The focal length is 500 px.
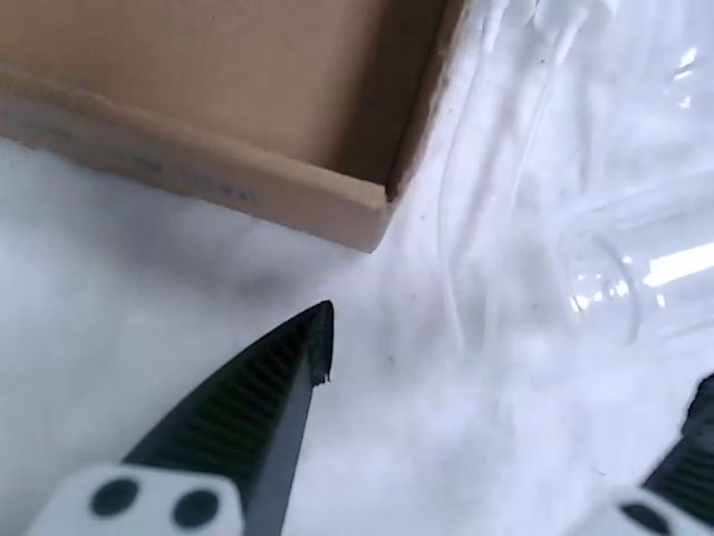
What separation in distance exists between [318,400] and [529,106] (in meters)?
0.12

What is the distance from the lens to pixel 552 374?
6.15 inches

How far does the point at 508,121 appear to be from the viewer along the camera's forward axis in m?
0.17

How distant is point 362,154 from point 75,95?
0.08m

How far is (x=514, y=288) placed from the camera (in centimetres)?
16.1

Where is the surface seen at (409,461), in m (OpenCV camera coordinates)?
(0.013, 0.058, 0.150)

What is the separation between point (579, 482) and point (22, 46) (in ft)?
0.75

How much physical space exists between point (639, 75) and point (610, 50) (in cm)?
1.3

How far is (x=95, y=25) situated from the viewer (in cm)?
17.3

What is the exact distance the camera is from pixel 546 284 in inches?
6.35

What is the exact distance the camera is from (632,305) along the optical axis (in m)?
0.16

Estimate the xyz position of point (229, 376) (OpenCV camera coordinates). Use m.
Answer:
(-0.029, 0.023, 0.107)

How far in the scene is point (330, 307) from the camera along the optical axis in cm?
14.1

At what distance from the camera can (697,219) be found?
16.9cm

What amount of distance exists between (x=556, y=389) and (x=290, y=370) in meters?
0.09

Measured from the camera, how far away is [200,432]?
0.293ft

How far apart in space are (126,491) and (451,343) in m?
0.10

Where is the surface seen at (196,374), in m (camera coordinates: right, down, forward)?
(-0.052, 0.033, 0.155)
